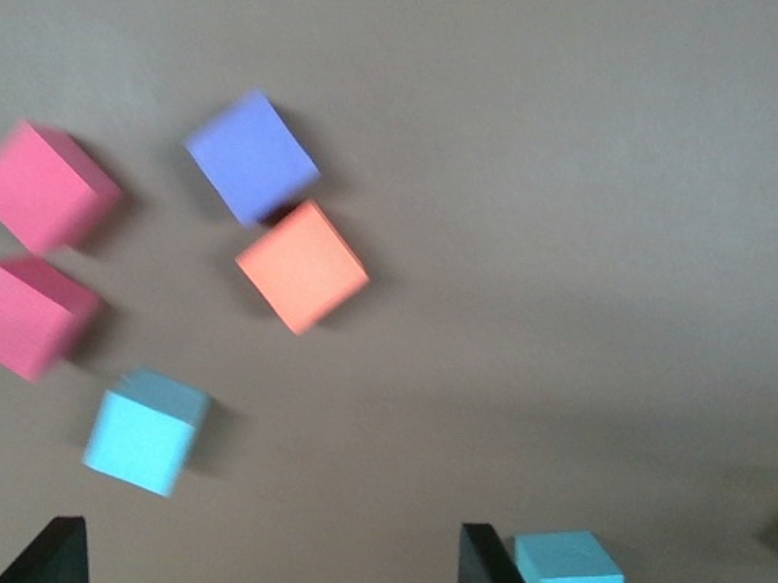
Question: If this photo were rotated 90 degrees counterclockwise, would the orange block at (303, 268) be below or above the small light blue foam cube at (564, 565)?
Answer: Below.

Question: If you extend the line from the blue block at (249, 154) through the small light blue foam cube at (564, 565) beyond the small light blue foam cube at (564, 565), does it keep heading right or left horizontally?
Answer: Right.

